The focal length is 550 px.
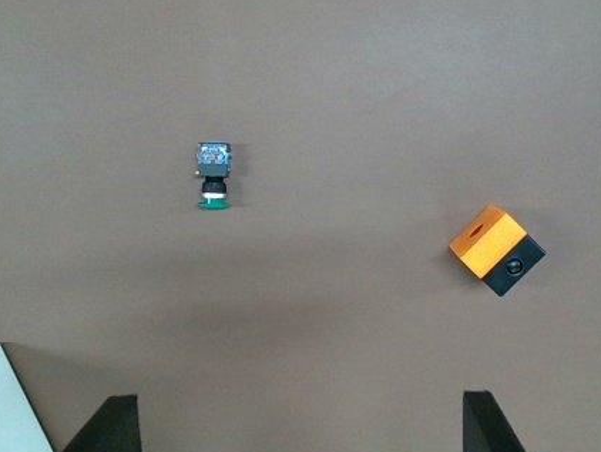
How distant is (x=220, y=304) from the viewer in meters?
0.710

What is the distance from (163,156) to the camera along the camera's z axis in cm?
68.6

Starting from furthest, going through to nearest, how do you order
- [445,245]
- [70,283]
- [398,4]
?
[70,283]
[445,245]
[398,4]

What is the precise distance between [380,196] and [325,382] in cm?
25.1

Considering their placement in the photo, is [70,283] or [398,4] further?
[70,283]

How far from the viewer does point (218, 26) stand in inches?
25.71

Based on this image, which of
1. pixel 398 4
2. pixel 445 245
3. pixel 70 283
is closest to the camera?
pixel 398 4

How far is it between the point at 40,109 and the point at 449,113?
0.498 meters

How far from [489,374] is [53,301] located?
1.850ft

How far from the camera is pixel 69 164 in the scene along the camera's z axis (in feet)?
2.289

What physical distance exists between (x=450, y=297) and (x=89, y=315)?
0.460 metres

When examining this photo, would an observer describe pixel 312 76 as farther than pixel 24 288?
No

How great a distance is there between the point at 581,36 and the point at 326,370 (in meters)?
0.512

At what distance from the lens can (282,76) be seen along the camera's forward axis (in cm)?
65.6

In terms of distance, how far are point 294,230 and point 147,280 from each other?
0.197 meters

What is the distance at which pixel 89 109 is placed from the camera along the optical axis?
684 millimetres

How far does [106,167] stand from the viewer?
0.694 meters

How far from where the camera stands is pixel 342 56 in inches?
25.42

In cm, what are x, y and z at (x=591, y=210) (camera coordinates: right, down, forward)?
(35.6, -1.9, 64.8)

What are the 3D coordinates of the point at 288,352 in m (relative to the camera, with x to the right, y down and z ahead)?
(-0.014, 0.161, 0.713)

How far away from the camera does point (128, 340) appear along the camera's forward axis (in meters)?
0.727

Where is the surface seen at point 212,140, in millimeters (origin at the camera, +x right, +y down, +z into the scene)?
(-106, -105, 677)
